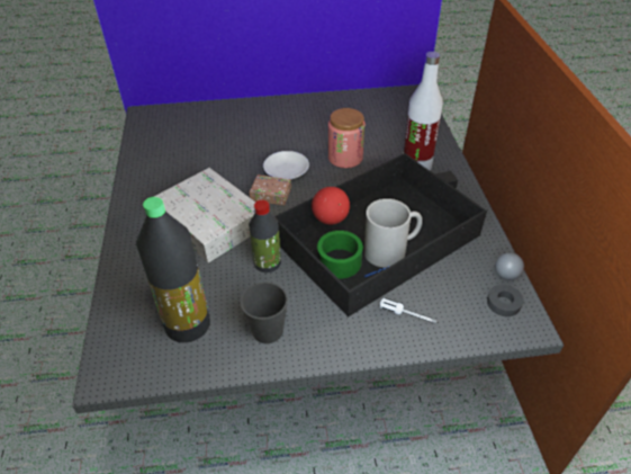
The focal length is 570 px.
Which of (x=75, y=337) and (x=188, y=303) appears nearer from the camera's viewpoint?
(x=188, y=303)

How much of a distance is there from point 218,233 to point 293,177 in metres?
0.278

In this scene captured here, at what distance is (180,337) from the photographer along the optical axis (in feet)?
3.462

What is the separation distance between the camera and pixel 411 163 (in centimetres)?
135.1

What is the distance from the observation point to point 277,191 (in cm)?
133.6

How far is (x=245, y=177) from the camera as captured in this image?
1420 millimetres

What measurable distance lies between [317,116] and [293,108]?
83 millimetres

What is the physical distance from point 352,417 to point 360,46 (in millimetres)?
1078

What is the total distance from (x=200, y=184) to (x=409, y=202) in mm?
493

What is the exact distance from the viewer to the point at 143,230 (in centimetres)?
90.3

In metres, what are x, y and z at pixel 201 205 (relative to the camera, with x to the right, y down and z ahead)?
(-0.252, -0.070, 1.260)

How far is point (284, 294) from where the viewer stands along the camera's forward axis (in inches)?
40.76

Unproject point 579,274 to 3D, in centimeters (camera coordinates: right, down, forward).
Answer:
(60.8, 8.5, 129.2)

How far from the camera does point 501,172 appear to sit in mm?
1664

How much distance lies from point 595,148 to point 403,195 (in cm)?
42.6

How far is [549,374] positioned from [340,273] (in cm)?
71.4

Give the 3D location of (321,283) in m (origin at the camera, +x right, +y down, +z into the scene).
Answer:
(0.011, 0.093, 1.143)

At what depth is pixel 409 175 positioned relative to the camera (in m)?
1.373

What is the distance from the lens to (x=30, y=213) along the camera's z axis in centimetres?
232.2
